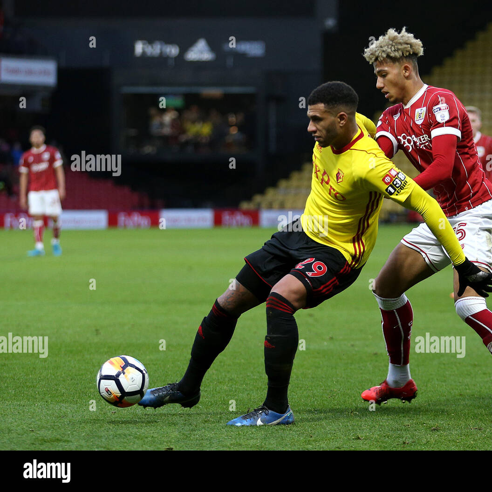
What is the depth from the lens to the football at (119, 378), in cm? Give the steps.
Opposite edges: (122, 355), (122, 407)
Physical size across the line of sight ~ 29.2 cm
Size in the image = 407 - 355 = 52 px
Focal length ~ 1650 px
Distance from the camera = focal length * physical size / size in the image = 1650 * 29.2 / 52 = 926.5 cm
